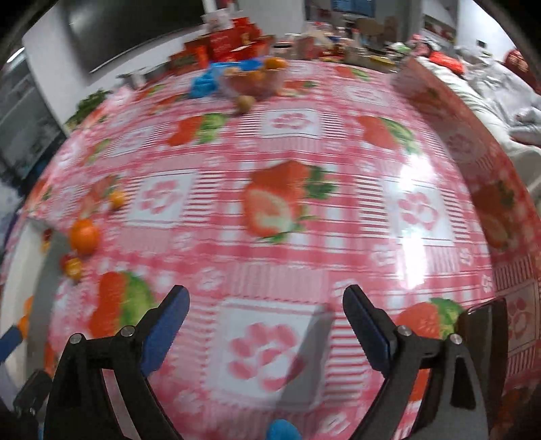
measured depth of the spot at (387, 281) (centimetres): 12.9
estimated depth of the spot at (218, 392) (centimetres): 10.4
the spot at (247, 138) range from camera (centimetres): 22.4
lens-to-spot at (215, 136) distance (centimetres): 23.4
